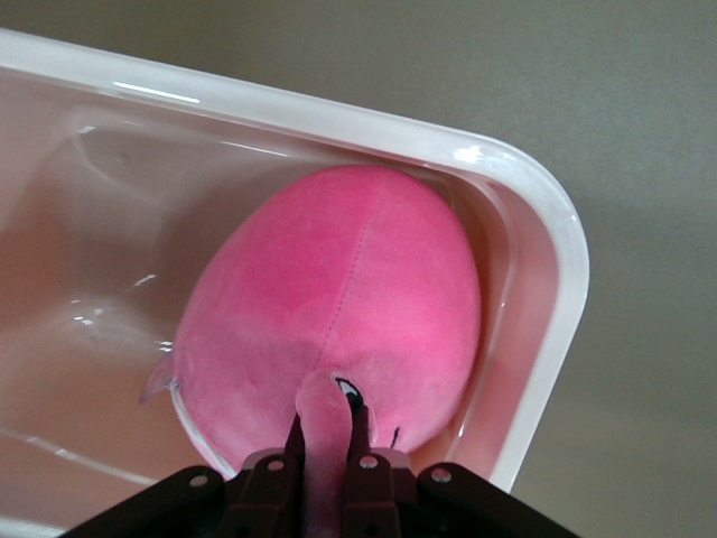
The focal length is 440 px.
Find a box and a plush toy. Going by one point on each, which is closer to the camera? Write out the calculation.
Box: pixel (136, 161), depth ~ 29.9 cm
Plush toy: pixel (342, 290), depth ~ 17.7 cm
Compare the depths: 17.7 < 29.9
Answer: plush toy
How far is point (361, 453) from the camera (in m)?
0.12
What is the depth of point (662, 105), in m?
0.28
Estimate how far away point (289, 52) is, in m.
0.28
